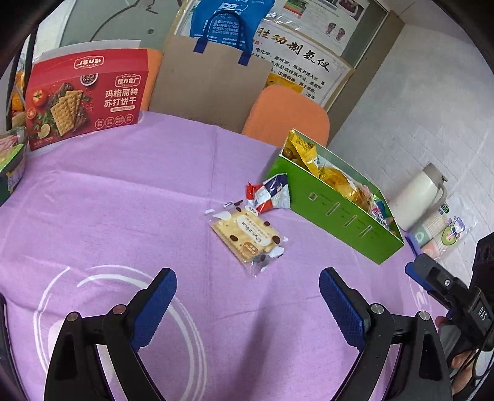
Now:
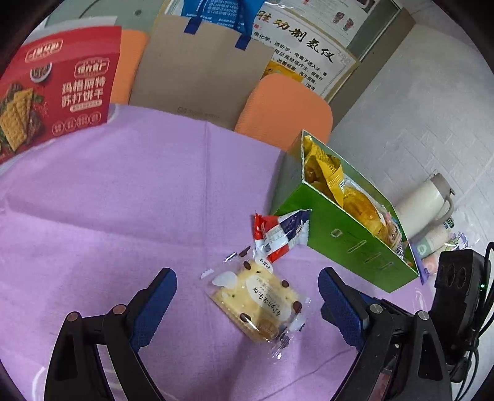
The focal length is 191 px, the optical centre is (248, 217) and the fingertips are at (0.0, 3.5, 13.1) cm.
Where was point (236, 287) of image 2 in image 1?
[229, 220]
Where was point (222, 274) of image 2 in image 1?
[220, 212]
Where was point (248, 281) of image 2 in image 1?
[238, 218]
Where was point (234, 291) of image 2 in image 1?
[228, 222]
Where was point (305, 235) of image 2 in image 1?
[287, 199]
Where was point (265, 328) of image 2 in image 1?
[248, 247]
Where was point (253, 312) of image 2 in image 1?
[240, 236]
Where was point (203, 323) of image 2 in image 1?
[202, 242]
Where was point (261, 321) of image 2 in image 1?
[246, 242]
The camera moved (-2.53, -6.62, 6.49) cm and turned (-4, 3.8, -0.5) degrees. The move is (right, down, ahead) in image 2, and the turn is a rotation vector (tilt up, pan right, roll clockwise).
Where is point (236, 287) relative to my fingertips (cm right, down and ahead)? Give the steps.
Match in image 1: (229, 220)
Lens distortion: small
Without the rotation = (229, 220) rotated by (4, -3.8, 0.5) degrees = (216, 206)
Disparity in y = 206 - 287 = -81 px
Pixels from centre = 206 - 217 = -11 px
Depth = (focal length * move down - pixels from centre * move ahead) / disparity = (191 * (-6.62) - (-11) * 6.49) / (-81) = (-1264.42 - (-71.39)) / (-81) = -1193.03 / (-81) = 14.7 cm
Right of the camera: about -1.0 cm
Down from the camera: about 5.7 cm
Offset = (right, down, depth) - fingertips = (-1.0, 5.7, 14.7) - (0.0, 3.5, 13.1) = (-1.0, 2.2, 1.6) cm
If I closed now, would that point be between the fingertips? no
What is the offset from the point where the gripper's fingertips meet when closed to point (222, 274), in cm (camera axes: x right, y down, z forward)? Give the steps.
Match in image 1: (220, 212)
Lens distortion: small
Without the rotation = (220, 212) rotated by (4, -3.8, 0.5) degrees = (207, 198)
Disparity in y = 198 - 274 = -76 px
Pixels from centre = 198 - 217 = -19 px
Depth = (focal length * move down - pixels from centre * move ahead) / disparity = (191 * (-6.62) - (-19) * 6.49) / (-76) = (-1264.42 - (-123.31)) / (-76) = -1141.11 / (-76) = 15.0 cm
Right of the camera: about -2.1 cm
Down from the camera: about 4.7 cm
Offset = (right, down, depth) - fingertips = (-2.1, 4.7, 15.0) - (0.0, 3.5, 13.1) = (-2.1, 1.2, 1.9) cm
If I closed now, would that point be between the fingertips? no
